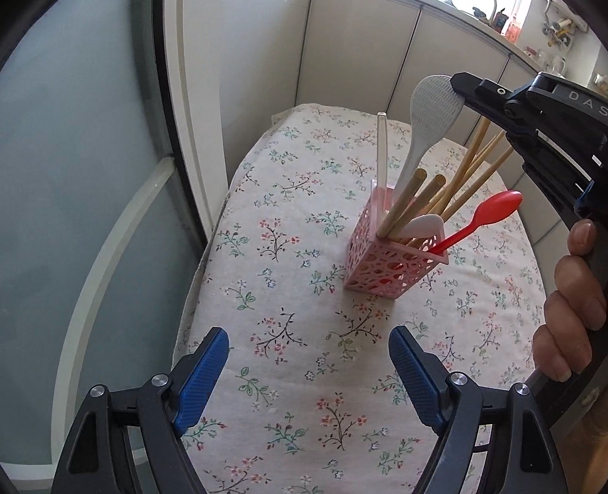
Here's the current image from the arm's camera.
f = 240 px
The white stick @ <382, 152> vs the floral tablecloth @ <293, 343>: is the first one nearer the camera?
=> Yes.
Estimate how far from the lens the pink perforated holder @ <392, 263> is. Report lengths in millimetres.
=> It's roughly 208 millimetres from the lens.
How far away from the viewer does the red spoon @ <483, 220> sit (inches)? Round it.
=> Looks like 6 inches.
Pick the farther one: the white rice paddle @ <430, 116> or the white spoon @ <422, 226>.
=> I think the white spoon.
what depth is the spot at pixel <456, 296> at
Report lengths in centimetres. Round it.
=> The depth is 28 centimetres.
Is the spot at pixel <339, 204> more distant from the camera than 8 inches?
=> Yes.
